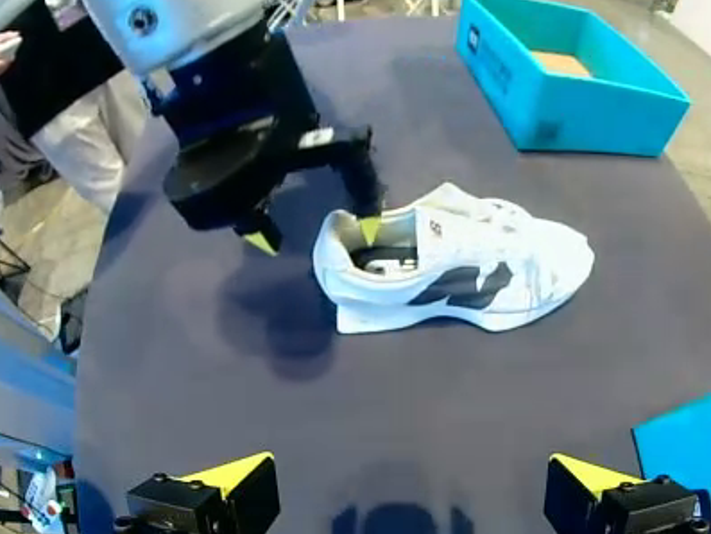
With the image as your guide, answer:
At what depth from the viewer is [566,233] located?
0.346 meters

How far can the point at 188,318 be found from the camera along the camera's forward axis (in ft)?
1.335

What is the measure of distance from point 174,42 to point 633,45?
758 millimetres

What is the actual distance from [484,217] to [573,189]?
0.802 feet

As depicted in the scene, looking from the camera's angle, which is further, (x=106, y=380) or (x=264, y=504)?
(x=106, y=380)

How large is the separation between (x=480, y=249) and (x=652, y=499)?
26.4cm

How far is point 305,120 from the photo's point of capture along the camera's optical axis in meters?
0.221

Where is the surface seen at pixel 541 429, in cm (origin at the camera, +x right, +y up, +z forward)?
(17.6, -15.3, 30.4)

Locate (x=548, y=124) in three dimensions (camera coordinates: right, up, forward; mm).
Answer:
(262, 213, 458)

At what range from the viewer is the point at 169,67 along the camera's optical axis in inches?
6.14

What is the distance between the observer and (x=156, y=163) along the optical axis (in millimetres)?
571

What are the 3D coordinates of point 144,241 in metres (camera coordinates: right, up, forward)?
(-0.303, 0.047, 0.479)

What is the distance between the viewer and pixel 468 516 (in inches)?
10.63

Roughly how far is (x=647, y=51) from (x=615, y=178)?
3898mm

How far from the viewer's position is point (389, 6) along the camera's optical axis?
2648 millimetres

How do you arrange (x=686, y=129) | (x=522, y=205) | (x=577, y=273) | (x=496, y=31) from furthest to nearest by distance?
(x=686, y=129) → (x=496, y=31) → (x=522, y=205) → (x=577, y=273)

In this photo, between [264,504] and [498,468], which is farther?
[498,468]

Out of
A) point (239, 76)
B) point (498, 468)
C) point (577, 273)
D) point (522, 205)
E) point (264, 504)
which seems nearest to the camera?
point (264, 504)

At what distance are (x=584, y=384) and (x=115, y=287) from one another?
1.931 ft

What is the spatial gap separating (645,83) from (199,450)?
2.857ft

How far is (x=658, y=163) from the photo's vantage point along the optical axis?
0.495 m

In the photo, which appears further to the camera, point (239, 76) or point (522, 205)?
point (522, 205)

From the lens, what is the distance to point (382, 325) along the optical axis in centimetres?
36.7
